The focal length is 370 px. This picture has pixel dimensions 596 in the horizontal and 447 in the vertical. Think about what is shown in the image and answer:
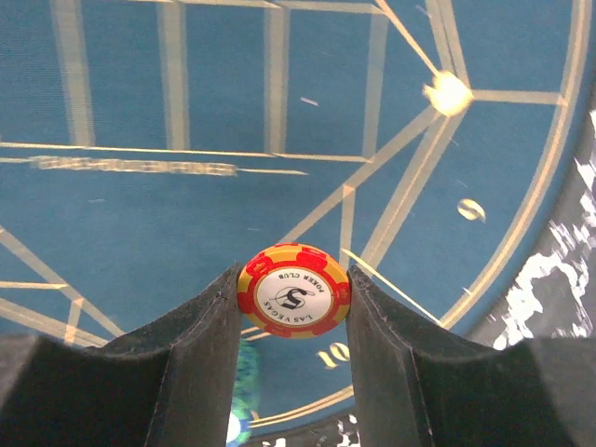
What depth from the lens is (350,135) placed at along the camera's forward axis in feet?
0.764

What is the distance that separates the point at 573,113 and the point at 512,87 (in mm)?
44

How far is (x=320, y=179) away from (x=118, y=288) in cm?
16.7

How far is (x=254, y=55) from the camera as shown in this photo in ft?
0.722

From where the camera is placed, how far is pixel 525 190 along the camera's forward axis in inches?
9.51

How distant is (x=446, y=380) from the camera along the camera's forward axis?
0.163 feet

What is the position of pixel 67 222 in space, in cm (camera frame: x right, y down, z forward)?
(-16.1, -0.4, 25.2)

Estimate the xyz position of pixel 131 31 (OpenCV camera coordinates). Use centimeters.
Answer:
(-10.0, -11.8, 21.7)

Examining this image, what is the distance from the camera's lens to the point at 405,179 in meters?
0.240

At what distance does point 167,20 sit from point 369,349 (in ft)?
0.711

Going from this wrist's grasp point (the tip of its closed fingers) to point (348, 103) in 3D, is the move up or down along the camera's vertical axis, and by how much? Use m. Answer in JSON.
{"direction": "up", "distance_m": 0.097}

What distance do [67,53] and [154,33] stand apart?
56 mm

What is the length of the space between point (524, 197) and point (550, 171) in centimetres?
2.3

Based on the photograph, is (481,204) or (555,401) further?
(481,204)

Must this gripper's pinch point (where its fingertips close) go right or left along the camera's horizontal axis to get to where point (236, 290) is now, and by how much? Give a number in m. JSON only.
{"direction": "left", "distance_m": 0.020}

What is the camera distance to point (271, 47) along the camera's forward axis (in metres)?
0.219

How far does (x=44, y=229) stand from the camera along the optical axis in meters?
0.253

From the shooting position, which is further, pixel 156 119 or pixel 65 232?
pixel 65 232

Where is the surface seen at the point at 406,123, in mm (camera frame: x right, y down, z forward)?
(68, -66, 230)

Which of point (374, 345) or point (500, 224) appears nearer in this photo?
point (374, 345)

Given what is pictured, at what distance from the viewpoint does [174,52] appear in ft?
0.722

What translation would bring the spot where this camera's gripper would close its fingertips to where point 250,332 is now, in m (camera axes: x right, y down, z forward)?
(-0.034, 0.060, 0.126)

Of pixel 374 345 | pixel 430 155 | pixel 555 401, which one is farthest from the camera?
pixel 430 155

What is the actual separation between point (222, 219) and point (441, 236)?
152 millimetres

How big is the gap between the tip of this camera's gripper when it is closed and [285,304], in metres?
0.019

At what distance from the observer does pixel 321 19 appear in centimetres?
21.4

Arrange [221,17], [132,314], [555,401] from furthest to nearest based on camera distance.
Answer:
[132,314], [221,17], [555,401]
